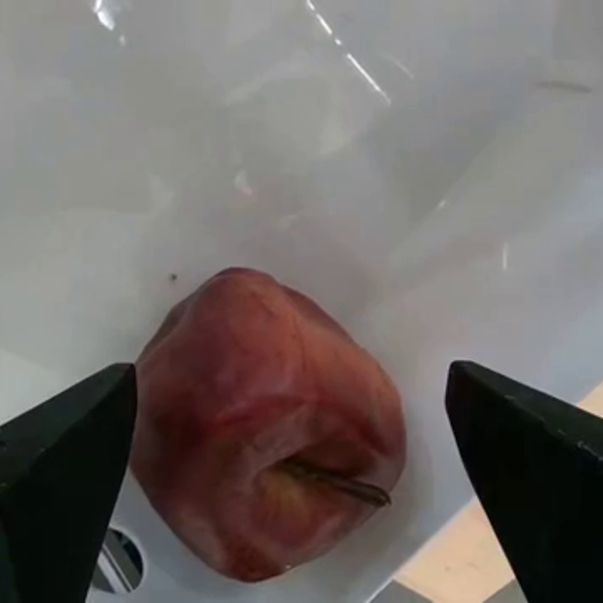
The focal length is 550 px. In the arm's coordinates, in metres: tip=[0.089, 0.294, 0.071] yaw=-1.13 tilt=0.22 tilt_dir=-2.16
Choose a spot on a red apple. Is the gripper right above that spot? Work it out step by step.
Red apple: at (265, 427)
Where the gripper would land: (303, 380)
Error right in the picture: about -0.008 m
Error up in the picture: about -0.007 m
Picture right, in the arm's axes = (cos(yaw), sin(yaw)) = (cos(-1.13), sin(-1.13)) = (0.427, -0.904)
Picture up, in the arm's axes = (-sin(yaw), cos(yaw)) = (0.904, 0.427)
Move = error right * picture right + error up * picture up = -0.008 * (0.427, -0.904) + (-0.007) * (0.904, 0.427) = (-0.010, 0.004) m
Target = tip + move = (0.089, 0.294) + (-0.010, 0.004) = (0.079, 0.298) m
Distance to move = sqrt((-0.010)^2 + 0.004^2) = 0.011 m
Lined up (within 0.02 m)? 0.011 < 0.02, so yes
